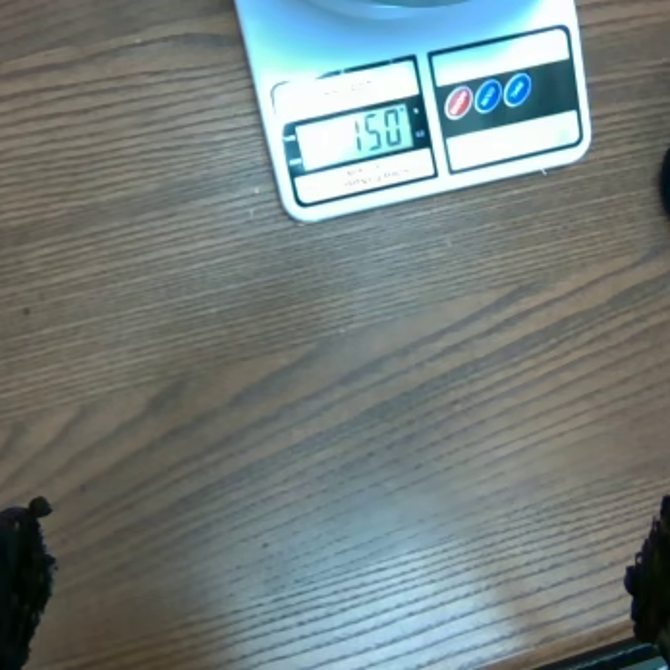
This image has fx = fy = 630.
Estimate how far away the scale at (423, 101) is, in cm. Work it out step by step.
True size ≈ 15.1 cm
Edge pixels: (259, 101), (576, 30)
Size in pixels = sqrt((576 - 259)^2 + (101 - 30)^2) = 325 px
Distance from the camera = focal length * true size / size in pixels = 630 * 15.1 / 325 = 29.3 cm
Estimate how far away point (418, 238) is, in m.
0.315
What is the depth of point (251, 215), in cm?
30.6
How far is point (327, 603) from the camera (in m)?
0.328
